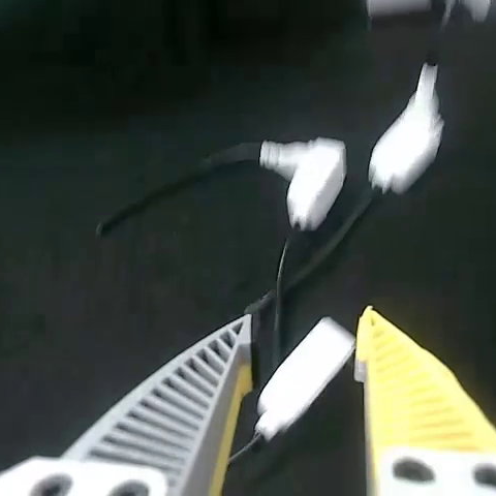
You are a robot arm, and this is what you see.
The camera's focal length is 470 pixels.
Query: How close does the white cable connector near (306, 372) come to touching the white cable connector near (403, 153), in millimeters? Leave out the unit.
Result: 108
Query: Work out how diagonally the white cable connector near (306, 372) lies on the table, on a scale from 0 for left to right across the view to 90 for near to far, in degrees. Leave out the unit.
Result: 46
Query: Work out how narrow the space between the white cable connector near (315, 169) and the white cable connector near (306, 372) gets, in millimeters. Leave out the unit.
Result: 70
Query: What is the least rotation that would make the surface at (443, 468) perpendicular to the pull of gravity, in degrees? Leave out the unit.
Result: 30
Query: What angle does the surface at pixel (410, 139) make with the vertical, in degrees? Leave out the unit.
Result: 80
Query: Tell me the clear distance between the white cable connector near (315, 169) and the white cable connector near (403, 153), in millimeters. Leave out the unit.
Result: 16
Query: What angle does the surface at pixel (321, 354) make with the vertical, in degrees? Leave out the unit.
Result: 85
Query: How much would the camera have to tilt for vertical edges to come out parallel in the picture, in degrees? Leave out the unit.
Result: 55
